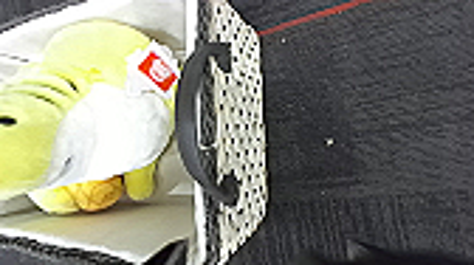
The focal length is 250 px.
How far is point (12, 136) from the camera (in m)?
0.202
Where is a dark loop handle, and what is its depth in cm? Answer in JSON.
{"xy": [224, 193], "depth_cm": 21.7}
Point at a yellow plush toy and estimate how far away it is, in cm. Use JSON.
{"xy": [86, 125], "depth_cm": 25.4}
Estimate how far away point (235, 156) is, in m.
0.272
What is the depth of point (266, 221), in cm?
36.5
